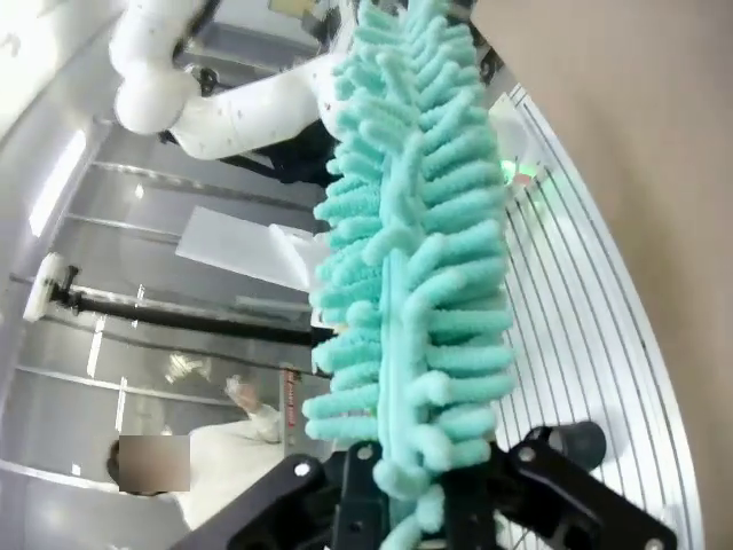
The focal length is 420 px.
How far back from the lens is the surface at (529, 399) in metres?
0.61 metres
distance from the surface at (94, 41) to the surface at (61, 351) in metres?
2.15 metres
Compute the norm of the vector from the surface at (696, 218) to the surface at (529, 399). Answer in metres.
0.41 metres
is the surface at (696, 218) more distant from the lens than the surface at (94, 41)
no
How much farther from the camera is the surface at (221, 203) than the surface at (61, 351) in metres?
0.77 metres
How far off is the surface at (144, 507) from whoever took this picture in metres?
1.96 metres
